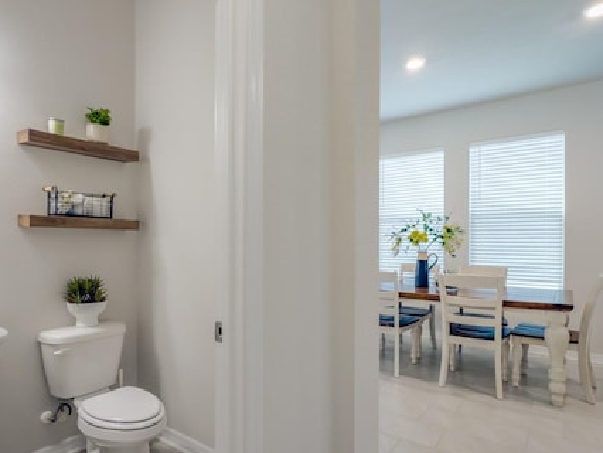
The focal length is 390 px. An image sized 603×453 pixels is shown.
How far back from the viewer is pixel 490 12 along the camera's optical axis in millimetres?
2831

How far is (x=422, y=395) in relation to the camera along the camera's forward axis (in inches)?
119

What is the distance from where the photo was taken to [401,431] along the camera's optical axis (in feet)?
8.05

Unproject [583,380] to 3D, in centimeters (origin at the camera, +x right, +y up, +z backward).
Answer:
(201, -112, -296)

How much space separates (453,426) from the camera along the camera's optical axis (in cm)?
253

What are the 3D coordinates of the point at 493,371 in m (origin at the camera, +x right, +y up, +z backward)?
(1.69, -1.31, -3.60)

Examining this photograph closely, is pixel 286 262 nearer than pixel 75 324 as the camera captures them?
Yes

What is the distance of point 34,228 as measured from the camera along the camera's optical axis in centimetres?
190

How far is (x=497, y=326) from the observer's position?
2958 millimetres

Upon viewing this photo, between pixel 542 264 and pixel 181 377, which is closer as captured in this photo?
pixel 181 377

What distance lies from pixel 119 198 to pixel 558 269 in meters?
4.16

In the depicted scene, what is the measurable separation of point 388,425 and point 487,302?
1167 millimetres

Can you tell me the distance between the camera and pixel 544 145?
4.25 m

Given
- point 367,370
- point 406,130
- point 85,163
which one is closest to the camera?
point 367,370

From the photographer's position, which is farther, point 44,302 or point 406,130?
point 406,130

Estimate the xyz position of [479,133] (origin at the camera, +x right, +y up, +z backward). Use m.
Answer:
(1.92, 1.00, -4.57)

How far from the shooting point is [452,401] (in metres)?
2.93

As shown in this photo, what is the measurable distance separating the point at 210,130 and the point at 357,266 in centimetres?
114

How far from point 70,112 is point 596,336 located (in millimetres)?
4781

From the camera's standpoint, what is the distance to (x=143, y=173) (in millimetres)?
2349

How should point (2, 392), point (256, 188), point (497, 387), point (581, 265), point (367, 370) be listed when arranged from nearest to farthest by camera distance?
point (256, 188) → point (367, 370) → point (2, 392) → point (497, 387) → point (581, 265)

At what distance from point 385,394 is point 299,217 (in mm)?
2292

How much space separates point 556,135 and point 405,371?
9.15 feet
